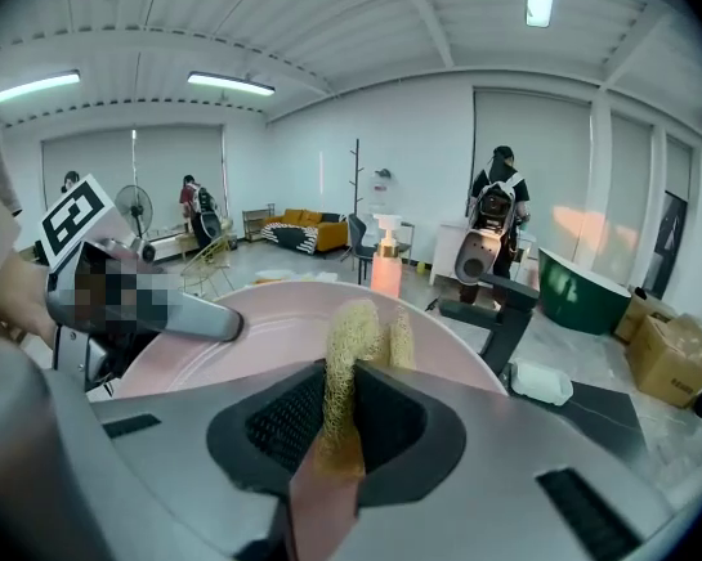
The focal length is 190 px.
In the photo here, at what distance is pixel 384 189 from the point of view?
260.0cm

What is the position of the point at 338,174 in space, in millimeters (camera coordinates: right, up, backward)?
(-204, 1773, -2969)

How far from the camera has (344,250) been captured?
3.392 m

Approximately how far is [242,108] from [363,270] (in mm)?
4185

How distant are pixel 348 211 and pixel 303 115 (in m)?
2.141

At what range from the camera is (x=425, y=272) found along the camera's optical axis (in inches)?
102.51

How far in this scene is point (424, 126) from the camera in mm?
2060

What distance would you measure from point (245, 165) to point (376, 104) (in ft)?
9.627

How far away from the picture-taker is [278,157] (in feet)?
11.556

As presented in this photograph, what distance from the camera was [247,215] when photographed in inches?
151.91

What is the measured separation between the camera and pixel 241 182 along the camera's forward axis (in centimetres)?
351.7

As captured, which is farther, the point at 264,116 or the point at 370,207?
the point at 264,116

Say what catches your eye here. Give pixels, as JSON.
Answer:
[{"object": "plate", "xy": [253, 322]}, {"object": "sponge", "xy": [349, 346]}]

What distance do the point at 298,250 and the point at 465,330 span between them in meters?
2.808

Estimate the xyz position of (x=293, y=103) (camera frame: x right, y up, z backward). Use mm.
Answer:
(-1061, 3322, -2736)

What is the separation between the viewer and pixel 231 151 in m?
3.104

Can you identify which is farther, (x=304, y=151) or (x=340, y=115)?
(x=304, y=151)

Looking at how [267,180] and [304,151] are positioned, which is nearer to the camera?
[304,151]
